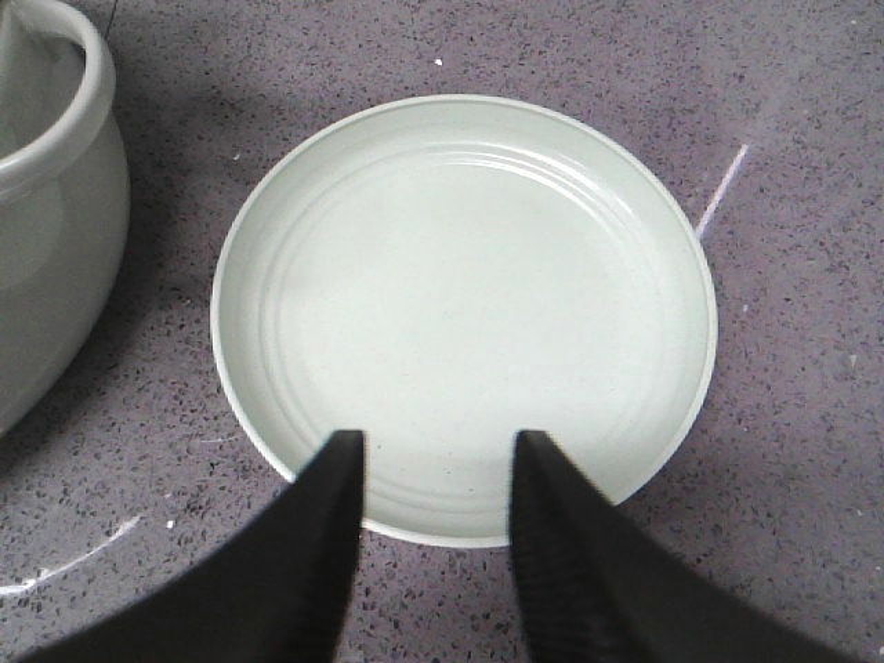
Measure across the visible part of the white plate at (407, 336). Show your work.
True size: about 19.3 cm
Edges: (231, 400), (693, 234)
Size in the image = sqrt((693 - 231)^2 + (400 - 234)^2) = 491 px
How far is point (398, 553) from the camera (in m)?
0.25
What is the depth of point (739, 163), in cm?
34.0
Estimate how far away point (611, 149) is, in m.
0.30
